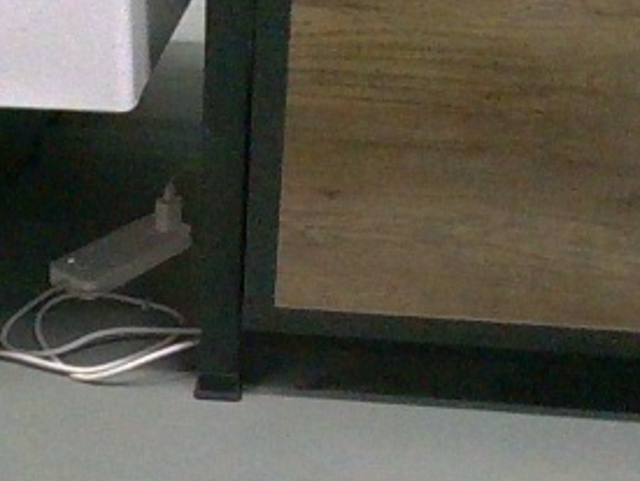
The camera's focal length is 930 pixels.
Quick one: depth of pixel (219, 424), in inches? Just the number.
38

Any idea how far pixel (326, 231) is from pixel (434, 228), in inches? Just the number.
4

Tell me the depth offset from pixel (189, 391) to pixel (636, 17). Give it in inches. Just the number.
-8

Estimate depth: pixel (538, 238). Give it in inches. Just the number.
36

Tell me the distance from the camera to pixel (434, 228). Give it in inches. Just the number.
36

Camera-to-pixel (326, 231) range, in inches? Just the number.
36

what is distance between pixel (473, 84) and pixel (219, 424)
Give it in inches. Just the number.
17

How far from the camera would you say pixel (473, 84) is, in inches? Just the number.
33

